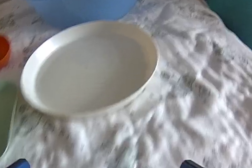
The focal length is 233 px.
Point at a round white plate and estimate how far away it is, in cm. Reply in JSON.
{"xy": [89, 68], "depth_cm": 31.9}
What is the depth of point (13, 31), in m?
0.424
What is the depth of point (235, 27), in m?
0.397
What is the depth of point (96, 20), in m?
0.374
